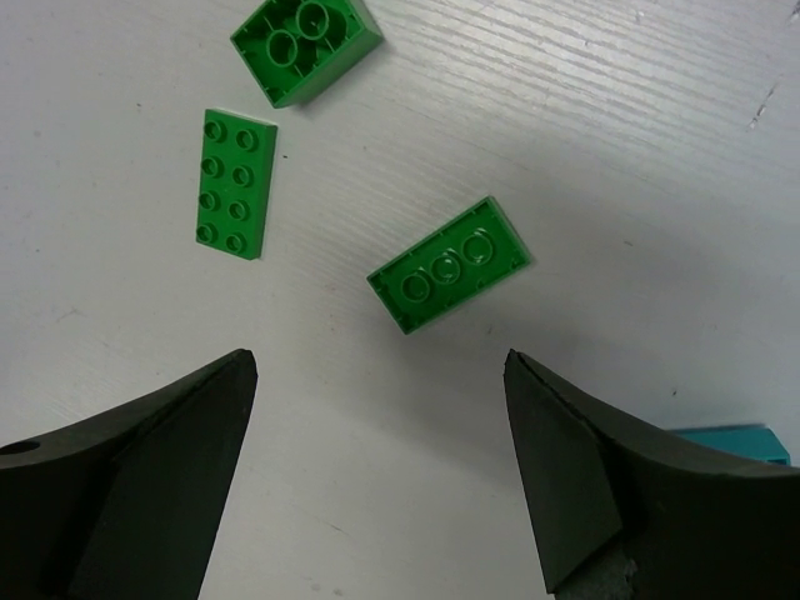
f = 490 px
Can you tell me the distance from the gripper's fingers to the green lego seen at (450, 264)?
7.5 cm
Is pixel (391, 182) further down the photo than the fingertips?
no
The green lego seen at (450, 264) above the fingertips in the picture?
yes
